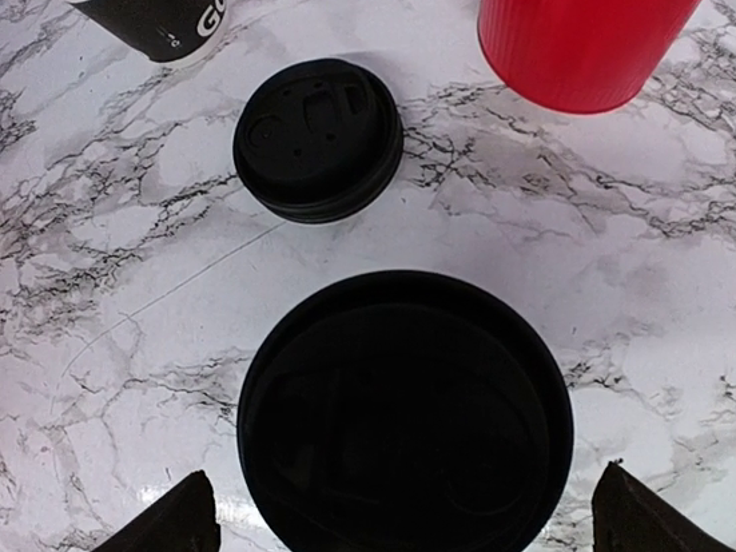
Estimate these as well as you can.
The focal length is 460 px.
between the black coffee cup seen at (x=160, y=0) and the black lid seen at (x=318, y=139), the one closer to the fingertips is the black lid.
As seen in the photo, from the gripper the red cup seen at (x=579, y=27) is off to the right.
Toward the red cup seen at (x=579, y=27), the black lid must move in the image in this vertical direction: up.
